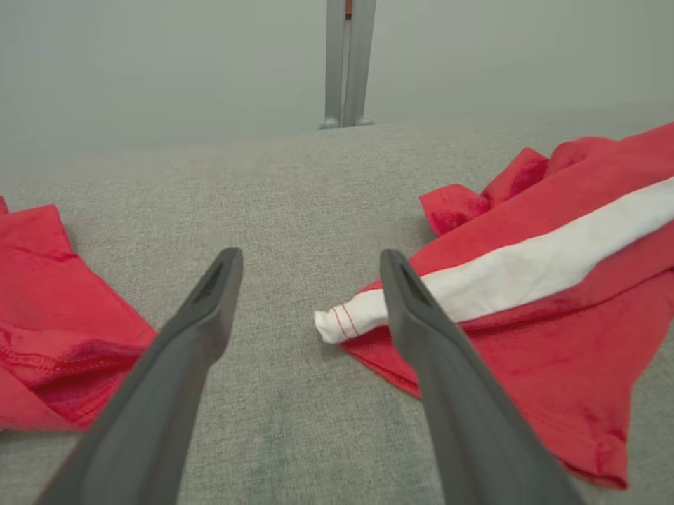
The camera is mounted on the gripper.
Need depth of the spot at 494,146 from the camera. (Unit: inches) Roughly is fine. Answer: Somewhere near 13 inches.
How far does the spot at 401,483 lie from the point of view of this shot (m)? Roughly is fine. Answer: About 0.14 metres from the camera.
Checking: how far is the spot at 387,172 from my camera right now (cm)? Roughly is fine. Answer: Approximately 29 centimetres.
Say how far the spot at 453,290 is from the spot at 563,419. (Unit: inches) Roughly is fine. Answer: That's roughly 3 inches.
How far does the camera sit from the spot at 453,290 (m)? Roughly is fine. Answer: 0.16 metres, roughly.
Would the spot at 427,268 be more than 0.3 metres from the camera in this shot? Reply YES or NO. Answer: NO
